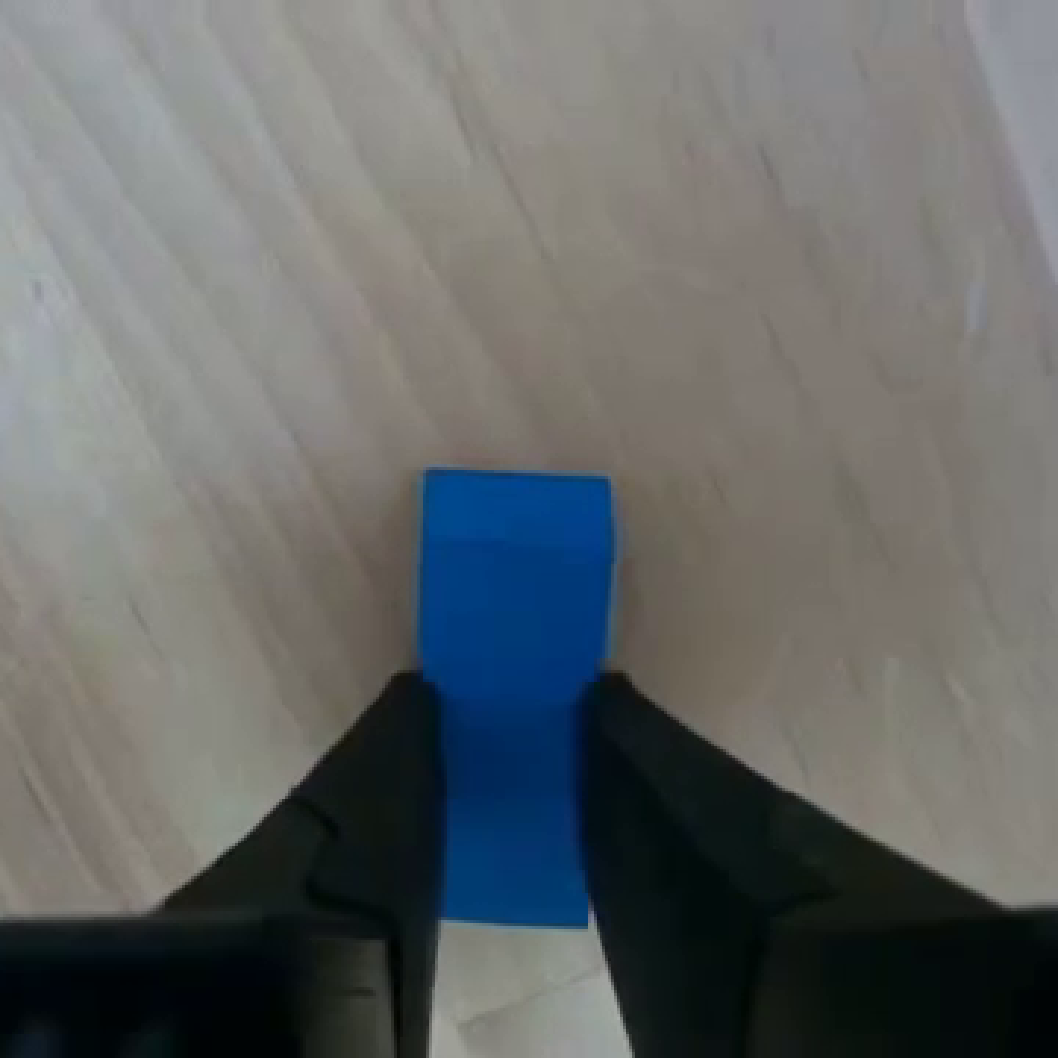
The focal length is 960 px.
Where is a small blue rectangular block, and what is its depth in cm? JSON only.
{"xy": [521, 527], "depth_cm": 8.8}
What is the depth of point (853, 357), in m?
0.09
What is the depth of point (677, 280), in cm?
8.7
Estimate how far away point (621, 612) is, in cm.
9.5
